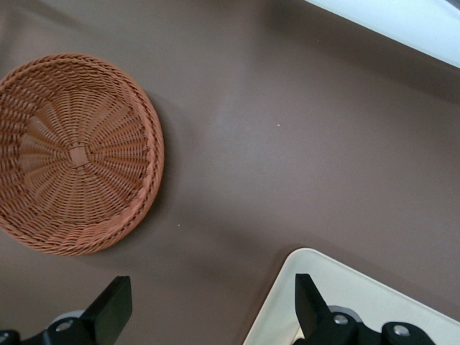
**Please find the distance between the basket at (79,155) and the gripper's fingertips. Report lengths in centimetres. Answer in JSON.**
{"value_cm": 37.2}

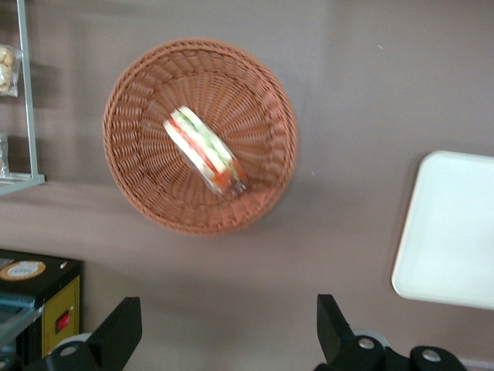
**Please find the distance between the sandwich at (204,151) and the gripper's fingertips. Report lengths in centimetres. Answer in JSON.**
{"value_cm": 27.1}

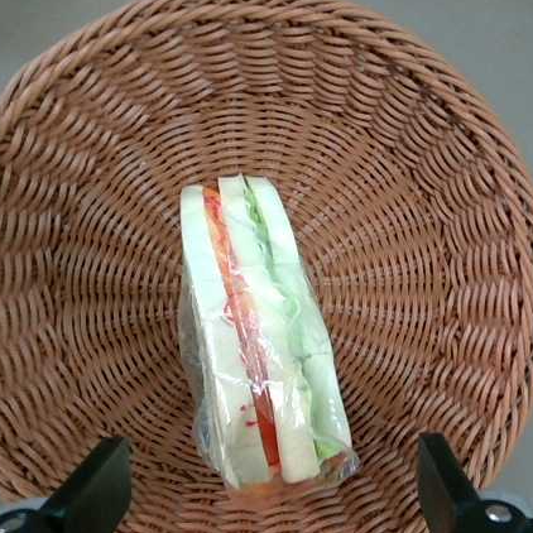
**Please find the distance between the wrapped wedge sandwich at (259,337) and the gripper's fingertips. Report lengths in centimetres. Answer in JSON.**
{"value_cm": 3.6}

